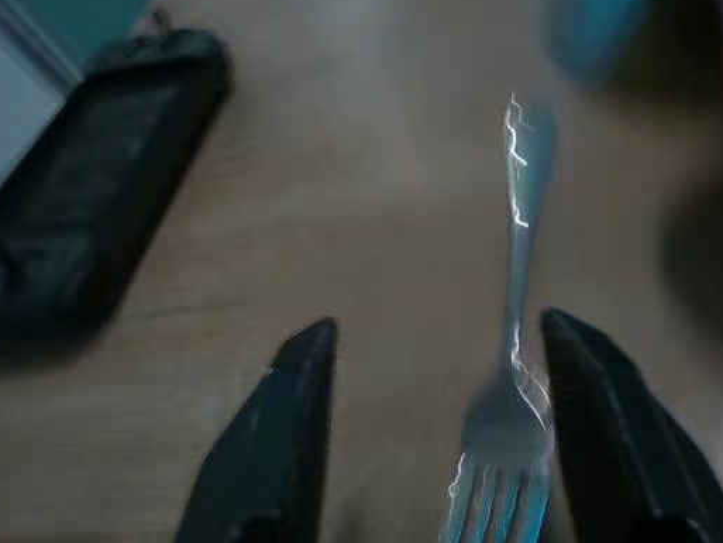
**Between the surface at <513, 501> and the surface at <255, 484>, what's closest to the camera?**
surface at <255, 484>

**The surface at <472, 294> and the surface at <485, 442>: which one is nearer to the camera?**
surface at <485, 442>

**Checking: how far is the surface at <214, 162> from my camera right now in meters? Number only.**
0.289

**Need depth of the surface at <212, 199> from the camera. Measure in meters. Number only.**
0.272

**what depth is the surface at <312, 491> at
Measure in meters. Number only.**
0.081

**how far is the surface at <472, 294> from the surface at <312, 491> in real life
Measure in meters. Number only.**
0.110

